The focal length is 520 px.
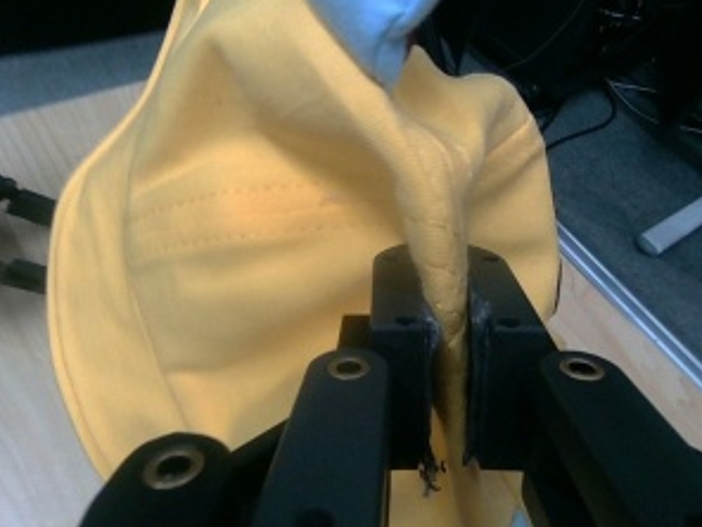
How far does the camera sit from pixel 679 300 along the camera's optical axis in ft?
4.071

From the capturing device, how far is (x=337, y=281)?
0.435 ft

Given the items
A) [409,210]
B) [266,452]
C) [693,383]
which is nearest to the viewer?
[266,452]

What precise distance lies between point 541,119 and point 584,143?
151 mm

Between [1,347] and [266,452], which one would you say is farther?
[1,347]

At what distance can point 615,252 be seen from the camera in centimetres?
130.7

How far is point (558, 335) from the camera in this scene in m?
0.439

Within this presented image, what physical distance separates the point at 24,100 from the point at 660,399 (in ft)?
4.460

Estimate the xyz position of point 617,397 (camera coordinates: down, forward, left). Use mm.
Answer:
(17, 63, -34)

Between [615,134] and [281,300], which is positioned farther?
[615,134]

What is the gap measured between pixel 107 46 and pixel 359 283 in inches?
58.00

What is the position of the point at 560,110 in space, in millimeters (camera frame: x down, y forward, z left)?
(-498, 1634, -684)

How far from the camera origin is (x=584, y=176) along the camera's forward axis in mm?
1467

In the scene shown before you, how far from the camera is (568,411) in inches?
2.41

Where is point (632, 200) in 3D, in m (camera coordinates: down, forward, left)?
(-0.181, 1.431, -0.810)

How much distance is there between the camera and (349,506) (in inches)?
1.93

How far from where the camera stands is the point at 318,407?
64 millimetres

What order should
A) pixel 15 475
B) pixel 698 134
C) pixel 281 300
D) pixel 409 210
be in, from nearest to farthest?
pixel 409 210, pixel 281 300, pixel 15 475, pixel 698 134

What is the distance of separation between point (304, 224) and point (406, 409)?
0.217 ft

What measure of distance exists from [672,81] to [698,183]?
32.1 centimetres

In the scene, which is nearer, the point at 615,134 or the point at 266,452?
the point at 266,452

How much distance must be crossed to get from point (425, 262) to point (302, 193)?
53 millimetres

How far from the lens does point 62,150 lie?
1.610 ft
